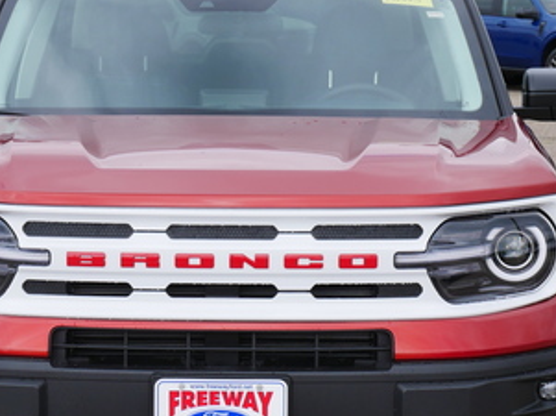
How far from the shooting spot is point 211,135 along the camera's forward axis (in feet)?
14.9

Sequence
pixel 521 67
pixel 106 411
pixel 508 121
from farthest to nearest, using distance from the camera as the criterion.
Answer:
pixel 521 67 → pixel 508 121 → pixel 106 411

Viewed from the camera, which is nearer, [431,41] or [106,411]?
[106,411]

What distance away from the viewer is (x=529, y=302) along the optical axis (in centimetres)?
404

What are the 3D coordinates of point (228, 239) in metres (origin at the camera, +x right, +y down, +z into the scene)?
(-0.12, 0.07, 3.93)

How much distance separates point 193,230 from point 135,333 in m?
0.28

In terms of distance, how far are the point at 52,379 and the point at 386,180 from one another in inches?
36.7

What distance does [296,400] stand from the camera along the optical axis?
152 inches

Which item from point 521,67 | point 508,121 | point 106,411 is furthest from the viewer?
point 521,67

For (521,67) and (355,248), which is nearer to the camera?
(355,248)

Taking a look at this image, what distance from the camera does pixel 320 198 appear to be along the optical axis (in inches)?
155

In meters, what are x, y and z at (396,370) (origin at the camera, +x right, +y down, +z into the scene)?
(0.28, 0.38, 3.88)

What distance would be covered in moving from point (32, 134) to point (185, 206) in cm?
81

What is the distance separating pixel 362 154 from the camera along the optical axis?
4302mm

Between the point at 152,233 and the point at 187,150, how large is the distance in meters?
0.45

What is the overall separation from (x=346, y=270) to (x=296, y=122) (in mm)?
1001

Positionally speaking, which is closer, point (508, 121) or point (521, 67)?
point (508, 121)

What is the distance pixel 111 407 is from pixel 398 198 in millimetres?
834

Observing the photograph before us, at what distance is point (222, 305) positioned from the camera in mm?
3887

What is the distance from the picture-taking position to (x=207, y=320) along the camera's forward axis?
388 centimetres

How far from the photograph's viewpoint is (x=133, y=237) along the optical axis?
3.92 meters

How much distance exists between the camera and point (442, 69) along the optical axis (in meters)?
5.24

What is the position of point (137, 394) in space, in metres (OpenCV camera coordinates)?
(-0.33, 0.43, 3.86)
